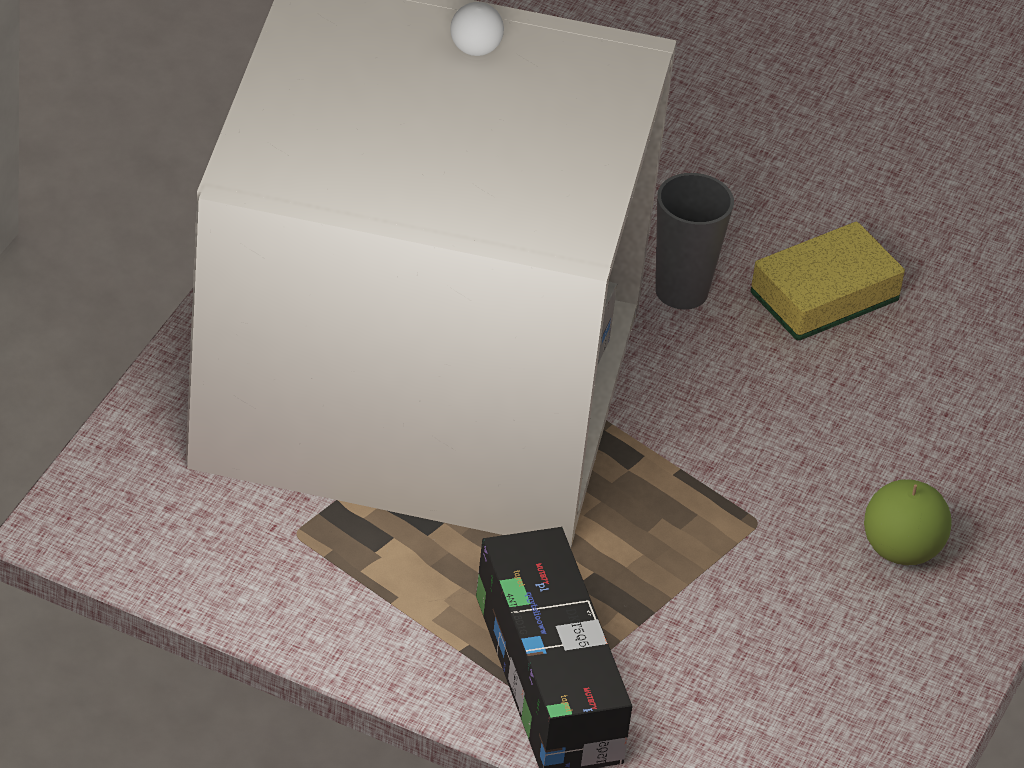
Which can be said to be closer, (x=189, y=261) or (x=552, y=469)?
(x=552, y=469)

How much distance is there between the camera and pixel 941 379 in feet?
12.016

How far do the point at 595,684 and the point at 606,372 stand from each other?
1.316 feet

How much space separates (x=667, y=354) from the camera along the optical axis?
365.7cm

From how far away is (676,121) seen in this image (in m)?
3.875

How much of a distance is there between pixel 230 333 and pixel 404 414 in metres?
0.152

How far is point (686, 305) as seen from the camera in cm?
369.4

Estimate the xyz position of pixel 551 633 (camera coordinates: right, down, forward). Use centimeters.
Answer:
(3.0, 19.2, 332.2)

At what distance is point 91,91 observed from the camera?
5218 millimetres

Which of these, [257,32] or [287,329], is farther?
[257,32]

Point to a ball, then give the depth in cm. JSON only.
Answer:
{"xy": [477, 28], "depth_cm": 342.5}

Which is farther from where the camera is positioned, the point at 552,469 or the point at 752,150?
the point at 752,150

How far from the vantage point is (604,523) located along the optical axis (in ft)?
11.506

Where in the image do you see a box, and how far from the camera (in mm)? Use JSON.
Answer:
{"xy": [553, 650], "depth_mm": 3310}

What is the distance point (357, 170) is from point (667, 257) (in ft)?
1.332

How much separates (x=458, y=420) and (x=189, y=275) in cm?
163.1

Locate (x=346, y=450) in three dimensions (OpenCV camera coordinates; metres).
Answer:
(-0.133, 0.053, 3.460)

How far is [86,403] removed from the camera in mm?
4837

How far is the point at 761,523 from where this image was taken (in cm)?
352.3
